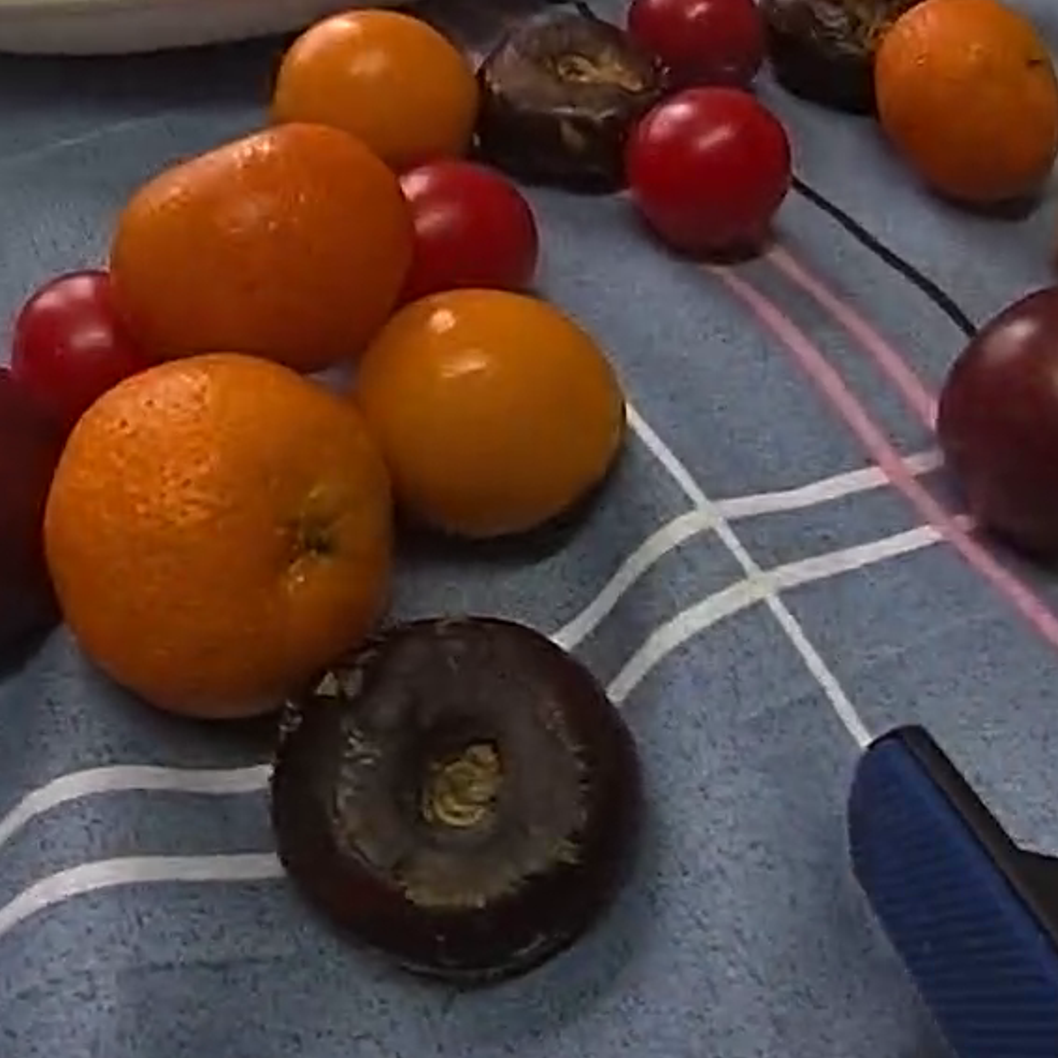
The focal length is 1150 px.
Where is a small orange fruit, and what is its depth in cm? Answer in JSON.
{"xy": [214, 513], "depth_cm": 12.6}
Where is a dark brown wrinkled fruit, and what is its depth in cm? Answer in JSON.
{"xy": [453, 774], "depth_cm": 12.4}
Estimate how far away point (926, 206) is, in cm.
21.4
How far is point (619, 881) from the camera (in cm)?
12.1
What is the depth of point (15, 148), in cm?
24.7
